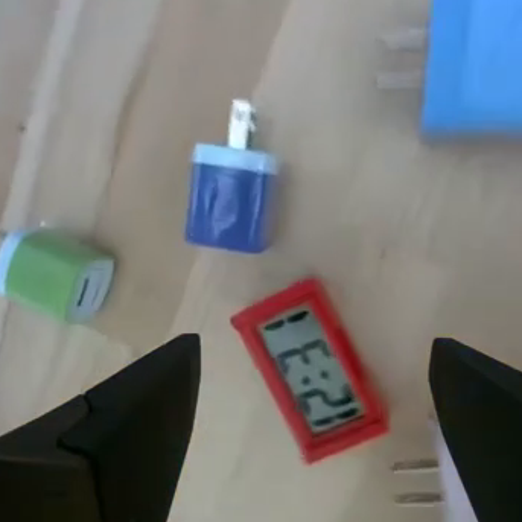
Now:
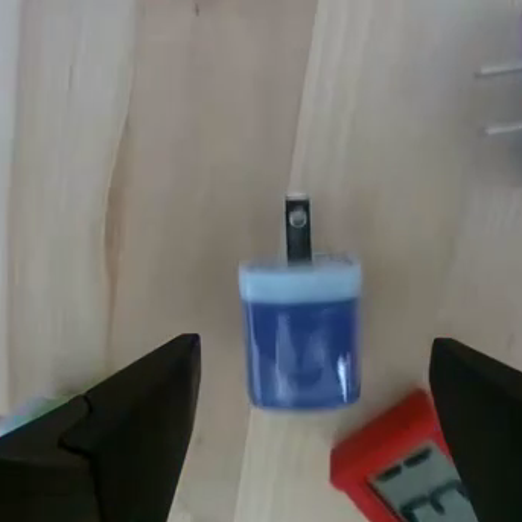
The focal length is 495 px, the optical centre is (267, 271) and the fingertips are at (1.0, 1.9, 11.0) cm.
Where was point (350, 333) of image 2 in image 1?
[261, 200]
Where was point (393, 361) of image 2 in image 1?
[300, 250]
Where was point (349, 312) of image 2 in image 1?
[264, 184]
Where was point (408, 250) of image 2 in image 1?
[323, 168]
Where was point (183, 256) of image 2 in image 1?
[169, 147]
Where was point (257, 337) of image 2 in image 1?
[198, 187]
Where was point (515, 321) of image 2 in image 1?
[389, 235]
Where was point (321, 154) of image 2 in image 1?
[275, 90]
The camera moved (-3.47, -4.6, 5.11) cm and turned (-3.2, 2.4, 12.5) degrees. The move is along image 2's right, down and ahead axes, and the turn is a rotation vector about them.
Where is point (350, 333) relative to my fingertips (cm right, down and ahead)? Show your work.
In image 1: (261, 200)
Lens distortion: small
With the camera's turn undone = (261, 200) rotated by (3.2, -2.4, -12.5) degrees = (222, 177)
Disparity in y = 177 - 333 = -156 px
Pixels from centre = 177 - 271 = -94 px
Depth = (focal length · move down - pixels from centre · move ahead) / disparity = (495 · (-4.6) - (-94) · 5.11) / (-156) = (-2277 - (-480.34)) / (-156) = -1796.66 / (-156) = 11.5 cm
Right of the camera = (x - centre x) · depth / focal length = (350 - 267) · 11.5 / 495 = 1.9 cm
Down from the camera = (y - centre y) · depth / focal length = (333 - 271) · 11.5 / 495 = 1.4 cm
From the fingertips = (right, down, depth) - fingertips = (1.9, 1.4, 11.5) - (1.0, 1.9, 11.0) = (0.9, -0.5, 0.5) cm
Is that point where the fingertips would close? maybe
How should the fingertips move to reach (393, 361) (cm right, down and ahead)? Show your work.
In image 1: (300, 250)
Lens distortion: small
With the camera's turn undone = (300, 250) rotated by (3.2, -2.4, -12.5) degrees = (271, 218)
Disparity in y = 218 - 361 = -143 px
Pixels from centre = 218 - 271 = -53 px
Depth = (focal length · move down - pixels from centre · move ahead) / disparity = (495 · (-4.6) - (-53) · 5.11) / (-143) = (-2277 - (-270.83)) / (-143) = -2006.17 / (-143) = 14.0 cm
Right of the camera = (x - centre x) · depth / focal length = (393 - 267) · 14.0 / 495 = 3.6 cm
Down from the camera = (y - centre y) · depth / focal length = (361 - 271) · 14.0 / 495 = 2.5 cm
From the fingertips = (right, down, depth) - fingertips = (3.6, 2.5, 14.0) - (1.0, 1.9, 11.0) = (2.6, 0.6, 3.0) cm
Is that point where the fingertips would close? no
